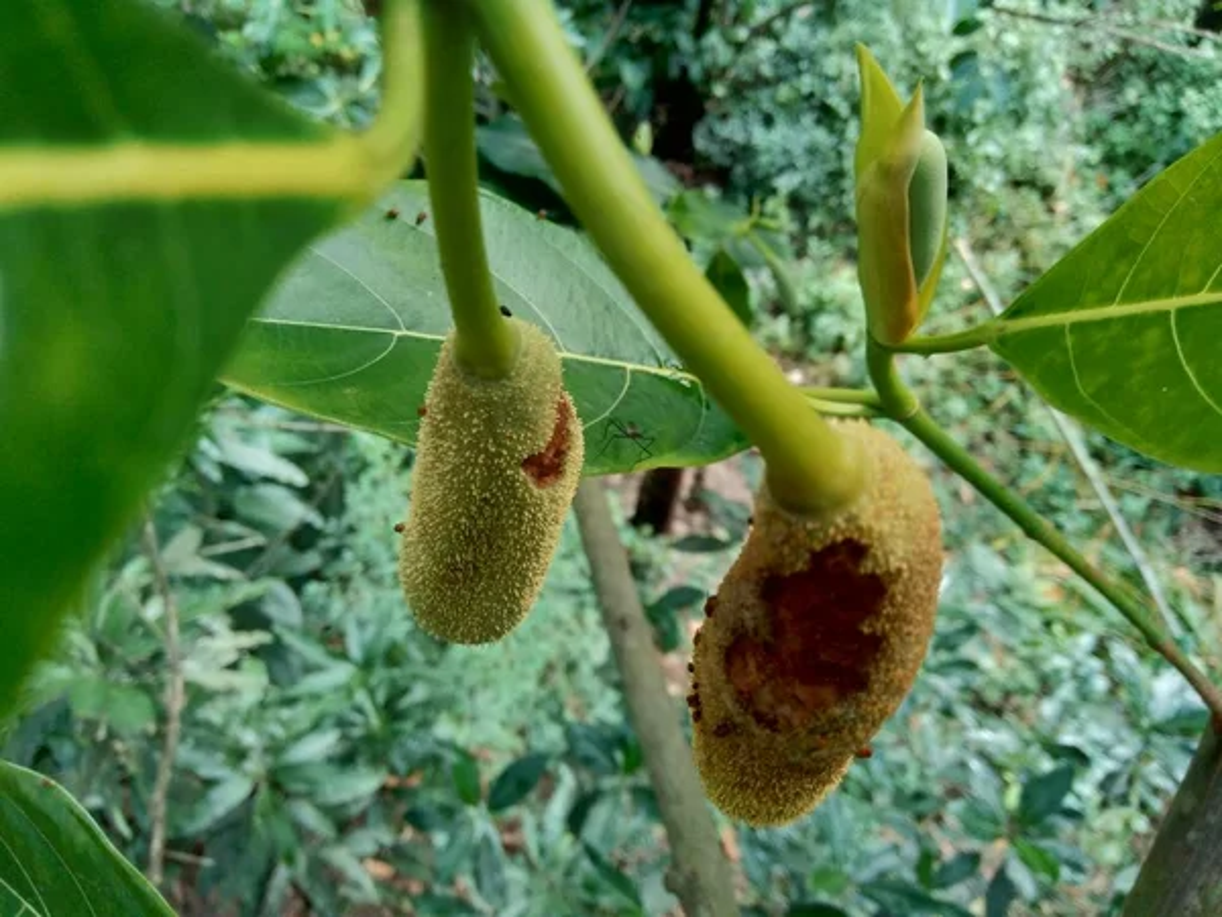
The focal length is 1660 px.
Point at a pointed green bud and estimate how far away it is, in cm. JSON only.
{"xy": [897, 206], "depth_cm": 32.5}
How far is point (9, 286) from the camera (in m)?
0.205
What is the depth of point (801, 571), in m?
0.268
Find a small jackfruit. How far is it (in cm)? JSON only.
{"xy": [815, 638], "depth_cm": 27.7}
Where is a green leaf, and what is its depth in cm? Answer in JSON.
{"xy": [404, 320], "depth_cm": 38.2}
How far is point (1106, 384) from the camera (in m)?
0.336
